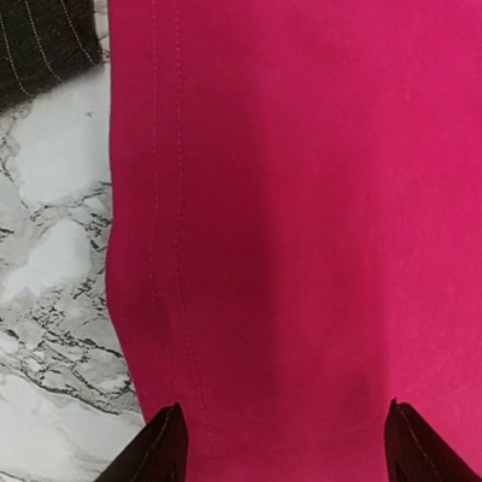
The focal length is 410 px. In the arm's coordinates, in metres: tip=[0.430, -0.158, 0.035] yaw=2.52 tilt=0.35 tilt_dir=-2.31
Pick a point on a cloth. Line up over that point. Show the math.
Cloth: at (386, 125)
Going straight down, the gripper lands at: (282, 381)
Offset right in the picture ~ 0.030 m
Offset up in the picture ~ 0.076 m
Picture right, in the arm's axes = (cos(yaw), sin(yaw)) = (cos(2.52), sin(2.52)) = (-0.813, 0.582)
Picture up, in the arm's axes = (-sin(yaw), cos(yaw)) = (-0.582, -0.813)
Move = offset right * picture right + offset up * picture up = 0.030 * (-0.813, 0.582) + 0.076 * (-0.582, -0.813) = (-0.069, -0.044) m
New position = tip + move = (0.430, -0.158) + (-0.069, -0.044) = (0.361, -0.202) m
Distance to move = sqrt((-0.069)**2 + (-0.044)**2) = 0.082 m
Already lined up (within 0.02 m)? 0.082 >= 0.02, so no
